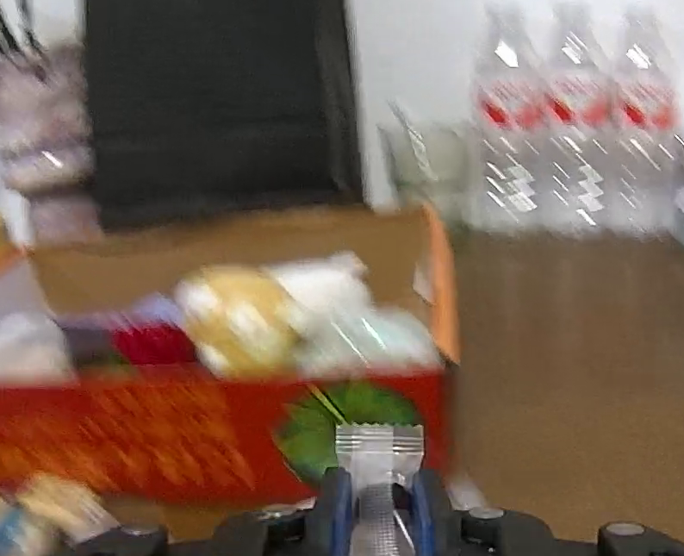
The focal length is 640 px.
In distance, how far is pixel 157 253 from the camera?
47.1 centimetres

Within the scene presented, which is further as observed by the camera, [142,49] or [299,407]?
[142,49]

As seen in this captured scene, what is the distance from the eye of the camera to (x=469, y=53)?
0.59 m

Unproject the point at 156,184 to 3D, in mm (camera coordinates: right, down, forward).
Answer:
(-178, -90, 592)

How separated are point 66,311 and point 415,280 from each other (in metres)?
0.29

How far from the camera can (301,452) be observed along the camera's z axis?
253 millimetres

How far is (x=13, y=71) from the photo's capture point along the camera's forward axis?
1.881 ft

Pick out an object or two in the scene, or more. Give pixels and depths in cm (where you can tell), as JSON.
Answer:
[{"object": "box", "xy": [120, 443], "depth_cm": 26.2}, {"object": "small clear plastic sachet", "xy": [380, 469]}]

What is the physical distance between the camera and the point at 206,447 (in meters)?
0.26

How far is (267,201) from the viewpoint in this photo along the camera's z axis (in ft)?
1.86

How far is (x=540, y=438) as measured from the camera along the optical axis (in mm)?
296

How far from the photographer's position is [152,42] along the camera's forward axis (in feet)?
1.80

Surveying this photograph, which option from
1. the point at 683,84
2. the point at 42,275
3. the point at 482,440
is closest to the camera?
the point at 482,440

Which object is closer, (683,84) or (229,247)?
(229,247)

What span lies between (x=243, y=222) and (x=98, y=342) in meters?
0.14

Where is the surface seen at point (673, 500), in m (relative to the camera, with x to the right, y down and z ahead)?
(0.143, 0.095, 0.239)

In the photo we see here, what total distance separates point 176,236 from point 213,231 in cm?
3.0

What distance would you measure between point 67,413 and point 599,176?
493 mm
